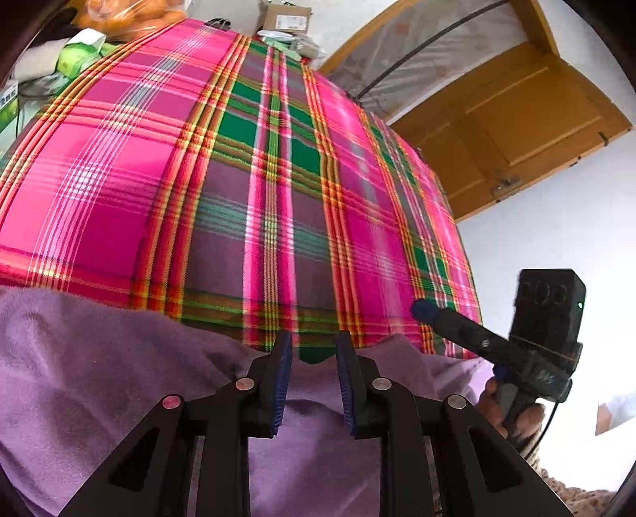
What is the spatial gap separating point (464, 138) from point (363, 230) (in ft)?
4.623

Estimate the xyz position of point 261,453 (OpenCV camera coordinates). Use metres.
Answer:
(-0.030, 0.099, 0.106)

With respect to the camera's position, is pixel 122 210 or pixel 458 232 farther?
pixel 458 232

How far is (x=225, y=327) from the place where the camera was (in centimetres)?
13.2

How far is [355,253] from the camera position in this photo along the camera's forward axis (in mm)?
230

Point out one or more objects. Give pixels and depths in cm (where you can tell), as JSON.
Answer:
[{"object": "lilac fleece garment", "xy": [80, 382]}, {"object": "pink-and-green plaid cloth", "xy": [247, 167], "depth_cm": 18.2}]

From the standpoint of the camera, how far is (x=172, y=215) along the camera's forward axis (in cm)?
13.0

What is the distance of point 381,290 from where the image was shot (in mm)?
237

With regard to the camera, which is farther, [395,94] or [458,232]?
[395,94]

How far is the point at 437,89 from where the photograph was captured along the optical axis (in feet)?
4.184

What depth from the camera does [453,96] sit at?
1.176 metres

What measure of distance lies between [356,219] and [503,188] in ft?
3.745

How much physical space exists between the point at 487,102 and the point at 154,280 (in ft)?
5.865

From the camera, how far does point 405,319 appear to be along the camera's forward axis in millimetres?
249

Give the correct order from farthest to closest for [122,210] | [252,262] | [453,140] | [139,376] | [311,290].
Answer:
[453,140] > [311,290] > [252,262] > [122,210] > [139,376]

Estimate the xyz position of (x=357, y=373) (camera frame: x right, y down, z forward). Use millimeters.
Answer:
(15, 37, 86)

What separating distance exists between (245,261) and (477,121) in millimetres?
1618

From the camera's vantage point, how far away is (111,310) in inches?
3.38
